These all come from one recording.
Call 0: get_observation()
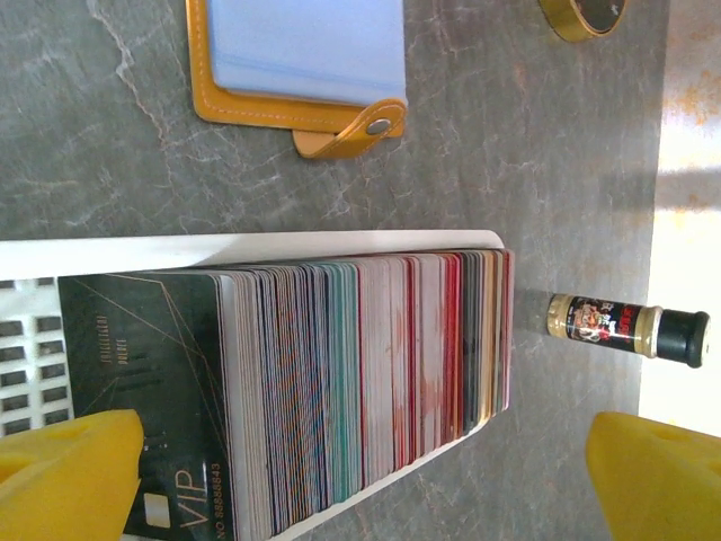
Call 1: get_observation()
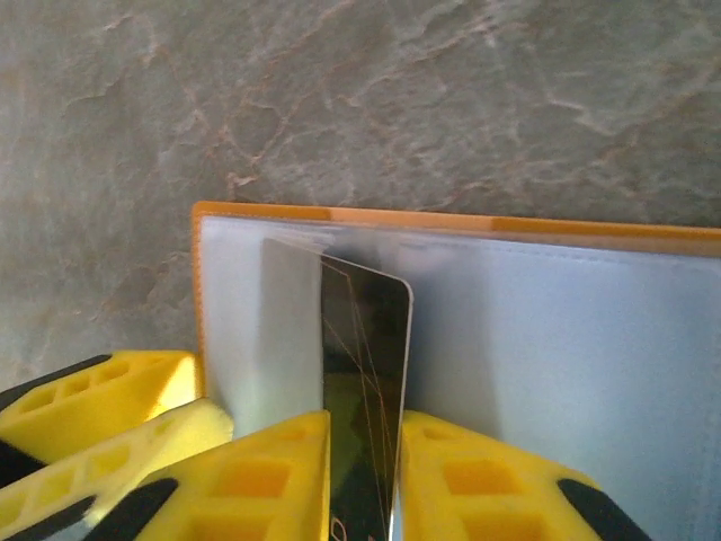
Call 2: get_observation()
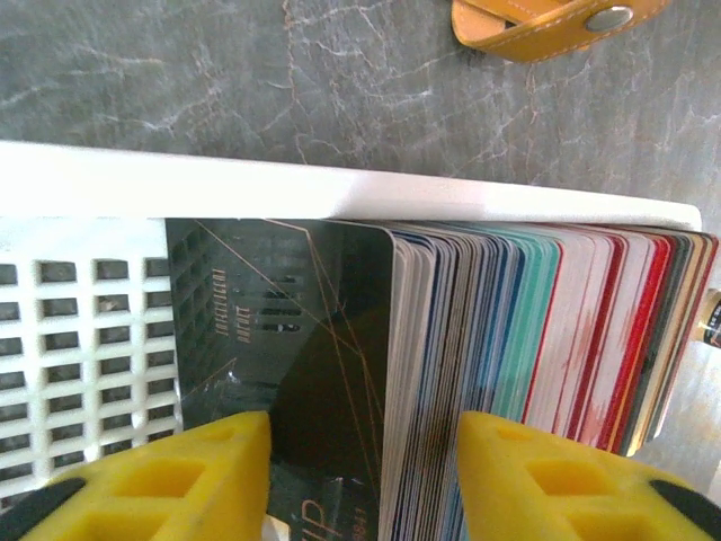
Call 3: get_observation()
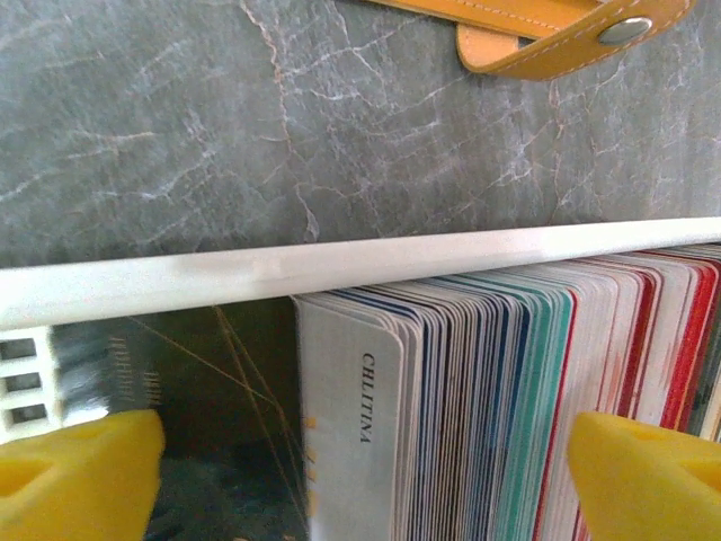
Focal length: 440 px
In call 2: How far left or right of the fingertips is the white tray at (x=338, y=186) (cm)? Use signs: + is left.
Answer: 0.5
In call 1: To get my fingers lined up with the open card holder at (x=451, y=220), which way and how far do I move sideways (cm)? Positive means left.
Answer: -1.8
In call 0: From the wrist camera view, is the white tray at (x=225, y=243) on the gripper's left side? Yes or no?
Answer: yes
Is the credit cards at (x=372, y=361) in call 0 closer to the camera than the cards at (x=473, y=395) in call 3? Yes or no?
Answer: no
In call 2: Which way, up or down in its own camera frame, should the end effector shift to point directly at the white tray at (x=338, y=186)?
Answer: up
